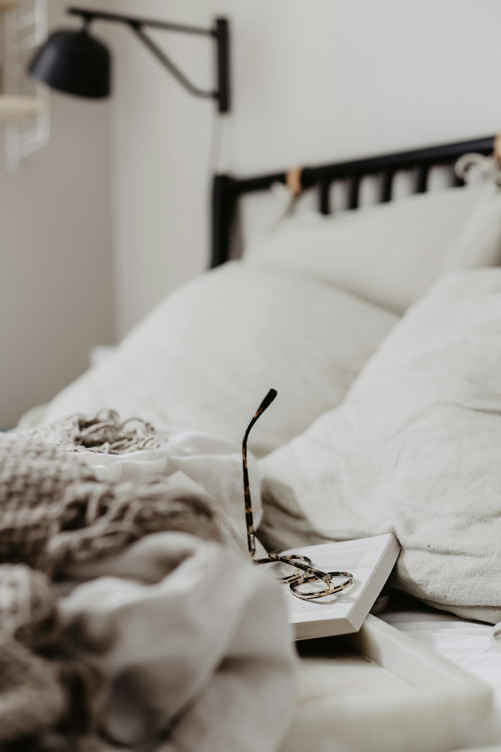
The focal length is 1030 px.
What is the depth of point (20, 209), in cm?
252.5
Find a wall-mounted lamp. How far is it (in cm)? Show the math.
Pixel: (94, 57)
Edges: (34, 57), (228, 58)
Size in pixels = sqrt((228 - 34)**2 + (58 - 57)**2) = 194 px
Physical size ~ 36.2 cm
Depth = focal length * physical size / size in pixels = 1030 * 36.2 / 194 = 192.2 cm
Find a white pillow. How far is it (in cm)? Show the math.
Pixel: (236, 355)
Edges: (49, 406), (395, 319)
Size in pixels = sqrt((395 - 49)**2 + (406 - 319)**2) = 357 px
Physical size ~ 49.1 cm
Depth = focal length * physical size / size in pixels = 1030 * 49.1 / 357 = 141.7 cm
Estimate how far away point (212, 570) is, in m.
0.733
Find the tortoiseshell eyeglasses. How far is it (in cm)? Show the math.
Pixel: (290, 559)
Edges: (245, 432), (314, 598)
Size in pixels = sqrt((314 - 245)**2 + (598 - 432)**2) = 180 px
Physical size ~ 16.6 cm
Depth = focal length * physical size / size in pixels = 1030 * 16.6 / 180 = 95.0 cm
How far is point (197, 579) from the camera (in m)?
0.728
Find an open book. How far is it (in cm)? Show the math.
Pixel: (350, 599)
Edges: (296, 638), (390, 533)
Size in pixels = sqrt((390 - 296)**2 + (638 - 533)**2) = 141 px
Physical size ~ 12.7 cm
Depth = focal length * physical size / size in pixels = 1030 * 12.7 / 141 = 92.8 cm
